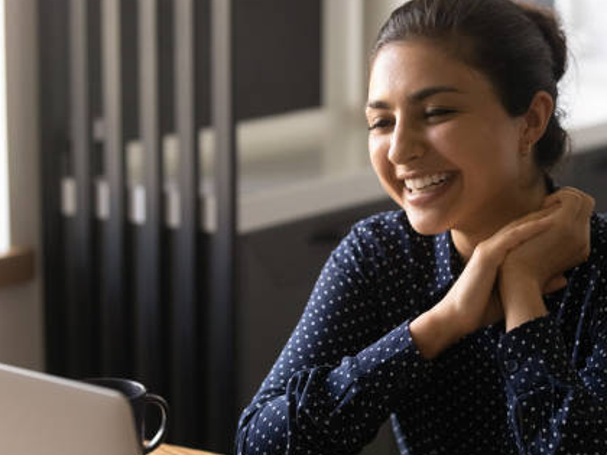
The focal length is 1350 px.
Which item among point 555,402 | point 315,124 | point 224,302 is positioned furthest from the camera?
point 315,124

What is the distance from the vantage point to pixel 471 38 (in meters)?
1.45

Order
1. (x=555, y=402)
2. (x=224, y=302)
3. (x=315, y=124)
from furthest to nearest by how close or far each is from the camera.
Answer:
(x=315, y=124) > (x=224, y=302) > (x=555, y=402)

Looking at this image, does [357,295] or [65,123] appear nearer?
[357,295]

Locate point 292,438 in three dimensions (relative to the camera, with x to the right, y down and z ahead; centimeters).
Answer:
(-1, 22, 143)

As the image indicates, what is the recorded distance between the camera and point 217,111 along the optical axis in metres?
2.19

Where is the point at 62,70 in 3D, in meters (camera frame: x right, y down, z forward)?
(-0.42, -0.28, 2.40)

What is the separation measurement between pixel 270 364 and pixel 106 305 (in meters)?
0.31

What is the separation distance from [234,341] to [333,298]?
75 centimetres

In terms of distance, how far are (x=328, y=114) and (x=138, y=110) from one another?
81cm

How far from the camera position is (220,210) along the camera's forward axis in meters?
2.23

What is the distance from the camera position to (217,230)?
2.25 meters

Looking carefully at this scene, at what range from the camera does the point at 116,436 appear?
3.29ft

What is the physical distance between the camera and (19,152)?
2410mm

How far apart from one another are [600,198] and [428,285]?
1788 mm

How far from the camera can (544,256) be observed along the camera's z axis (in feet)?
4.80

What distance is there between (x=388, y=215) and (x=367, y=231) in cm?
4

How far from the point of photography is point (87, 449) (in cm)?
101

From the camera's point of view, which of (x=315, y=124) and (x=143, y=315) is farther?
(x=315, y=124)

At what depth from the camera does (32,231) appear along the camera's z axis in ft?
8.11

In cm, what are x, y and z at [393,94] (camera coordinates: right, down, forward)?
(10, -14, 145)

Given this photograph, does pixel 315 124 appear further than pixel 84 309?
Yes

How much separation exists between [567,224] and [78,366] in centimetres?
125
